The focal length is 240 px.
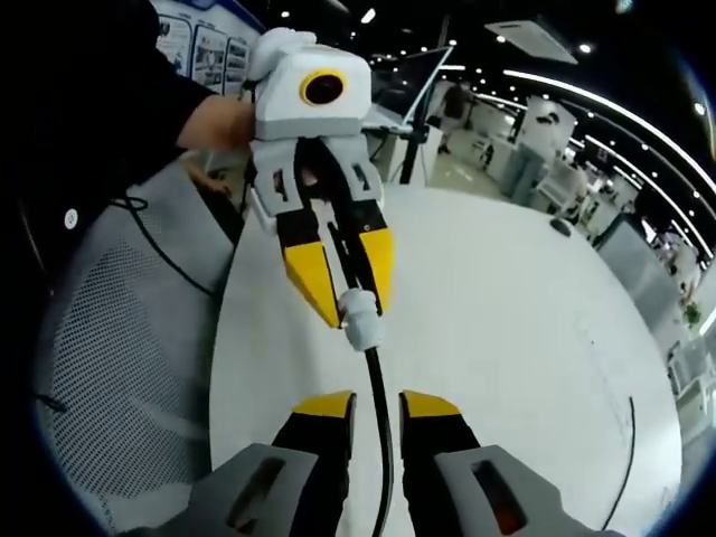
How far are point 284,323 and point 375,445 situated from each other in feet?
0.515

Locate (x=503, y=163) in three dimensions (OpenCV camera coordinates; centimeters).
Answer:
(229.8, -189.1, 315.7)

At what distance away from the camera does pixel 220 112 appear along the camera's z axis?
0.533ft

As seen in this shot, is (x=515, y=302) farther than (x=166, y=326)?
Yes

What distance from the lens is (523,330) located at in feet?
0.957

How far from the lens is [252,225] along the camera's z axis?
1.179 ft

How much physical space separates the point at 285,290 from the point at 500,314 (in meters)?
0.300

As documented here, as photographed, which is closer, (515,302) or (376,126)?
(515,302)

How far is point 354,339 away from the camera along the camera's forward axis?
118mm

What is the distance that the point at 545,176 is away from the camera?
2.226 meters

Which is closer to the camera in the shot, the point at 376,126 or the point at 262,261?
the point at 262,261

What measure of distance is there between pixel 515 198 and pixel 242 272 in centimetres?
359.3

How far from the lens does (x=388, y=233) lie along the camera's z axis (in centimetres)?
14.4

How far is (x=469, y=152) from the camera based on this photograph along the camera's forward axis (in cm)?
402.3

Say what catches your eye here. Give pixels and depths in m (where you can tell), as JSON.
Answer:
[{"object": "gland", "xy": [360, 319], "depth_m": 0.120}, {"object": "cable", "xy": [375, 386]}]

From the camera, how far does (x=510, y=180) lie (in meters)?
2.863

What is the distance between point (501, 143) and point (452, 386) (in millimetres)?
4369

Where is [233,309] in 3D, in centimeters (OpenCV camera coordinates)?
(-15.6, 3.8, 24.5)
